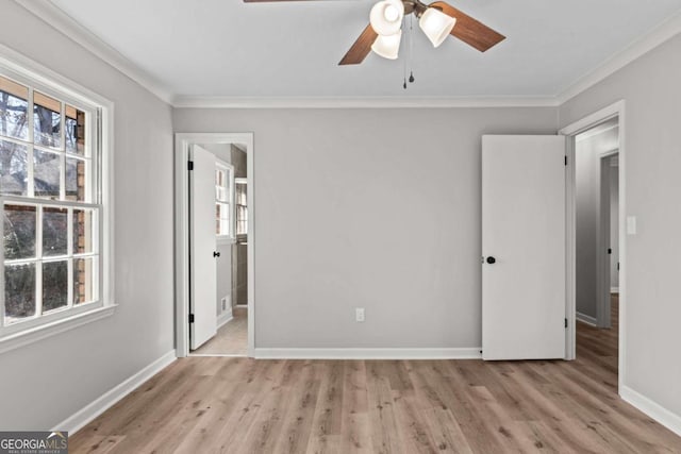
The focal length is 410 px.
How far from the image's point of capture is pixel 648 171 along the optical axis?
2.69 meters

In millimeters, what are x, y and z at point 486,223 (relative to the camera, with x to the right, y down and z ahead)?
(1327, -29, 3699)

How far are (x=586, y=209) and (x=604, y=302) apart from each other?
1185mm

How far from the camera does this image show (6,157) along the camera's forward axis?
204cm

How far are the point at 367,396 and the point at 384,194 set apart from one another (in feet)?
5.90

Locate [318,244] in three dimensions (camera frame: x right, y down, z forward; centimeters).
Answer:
(-21, 16, 386)

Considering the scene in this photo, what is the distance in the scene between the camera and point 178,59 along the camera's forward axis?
2955 mm

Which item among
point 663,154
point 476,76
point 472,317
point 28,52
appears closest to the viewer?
point 28,52

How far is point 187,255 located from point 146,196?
0.79 metres

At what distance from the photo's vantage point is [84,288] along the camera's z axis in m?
2.67

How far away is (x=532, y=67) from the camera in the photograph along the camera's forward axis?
10.2ft

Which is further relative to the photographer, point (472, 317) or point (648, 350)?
point (472, 317)

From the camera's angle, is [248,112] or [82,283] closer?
[82,283]

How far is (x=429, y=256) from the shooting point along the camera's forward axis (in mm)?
3859

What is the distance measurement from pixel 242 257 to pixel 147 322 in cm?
290

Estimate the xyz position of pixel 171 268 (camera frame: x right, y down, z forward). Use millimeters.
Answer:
(-1575, 387, 3809)

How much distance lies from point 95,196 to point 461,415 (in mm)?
2841

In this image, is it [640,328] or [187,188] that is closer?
[640,328]

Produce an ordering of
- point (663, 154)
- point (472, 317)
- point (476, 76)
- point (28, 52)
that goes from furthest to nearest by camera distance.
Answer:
point (472, 317) > point (476, 76) > point (663, 154) > point (28, 52)

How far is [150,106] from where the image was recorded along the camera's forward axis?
344 centimetres

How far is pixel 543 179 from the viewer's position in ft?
12.1

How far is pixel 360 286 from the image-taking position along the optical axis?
152 inches

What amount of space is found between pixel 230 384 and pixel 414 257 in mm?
1944
